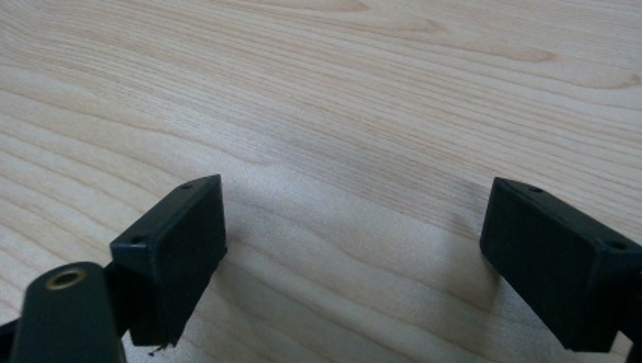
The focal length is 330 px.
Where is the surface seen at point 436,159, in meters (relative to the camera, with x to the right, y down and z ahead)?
(0.041, -0.008, 0.115)

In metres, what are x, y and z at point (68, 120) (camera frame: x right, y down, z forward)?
(-0.096, -0.023, 0.124)

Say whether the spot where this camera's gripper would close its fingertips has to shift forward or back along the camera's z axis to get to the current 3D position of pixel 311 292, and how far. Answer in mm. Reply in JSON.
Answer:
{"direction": "back", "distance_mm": 18}

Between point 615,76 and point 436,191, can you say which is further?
point 615,76

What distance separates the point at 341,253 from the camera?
0.100 m

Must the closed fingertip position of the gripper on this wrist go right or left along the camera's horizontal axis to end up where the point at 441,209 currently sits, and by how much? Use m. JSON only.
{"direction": "right", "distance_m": 0.030}

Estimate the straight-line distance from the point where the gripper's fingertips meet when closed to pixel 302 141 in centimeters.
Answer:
2.7

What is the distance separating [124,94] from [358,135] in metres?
0.093

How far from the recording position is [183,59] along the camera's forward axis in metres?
0.139

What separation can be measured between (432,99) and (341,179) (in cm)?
5.1

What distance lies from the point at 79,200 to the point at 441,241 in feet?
0.388

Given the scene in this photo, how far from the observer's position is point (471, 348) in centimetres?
8.8

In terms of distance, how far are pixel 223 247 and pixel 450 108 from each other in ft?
0.317

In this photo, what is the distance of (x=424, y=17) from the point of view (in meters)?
0.151

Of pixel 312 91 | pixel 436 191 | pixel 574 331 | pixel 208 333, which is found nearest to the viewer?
pixel 574 331

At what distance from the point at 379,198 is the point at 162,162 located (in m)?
0.076

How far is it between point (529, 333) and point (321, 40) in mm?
130

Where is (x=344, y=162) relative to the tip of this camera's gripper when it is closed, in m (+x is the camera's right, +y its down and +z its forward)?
(0.000, -0.013, 0.003)

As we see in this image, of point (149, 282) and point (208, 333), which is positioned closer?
point (149, 282)

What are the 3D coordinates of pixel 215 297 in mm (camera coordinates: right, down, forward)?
(-30, 33, 94)

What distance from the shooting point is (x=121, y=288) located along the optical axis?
61 millimetres

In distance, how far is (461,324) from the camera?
0.298 feet

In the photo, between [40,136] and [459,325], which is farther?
[40,136]

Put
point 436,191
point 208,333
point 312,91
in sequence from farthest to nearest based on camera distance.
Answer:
point 312,91 → point 436,191 → point 208,333

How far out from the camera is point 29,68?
13.7 centimetres

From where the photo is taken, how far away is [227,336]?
9.0 cm

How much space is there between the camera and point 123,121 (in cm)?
12.3
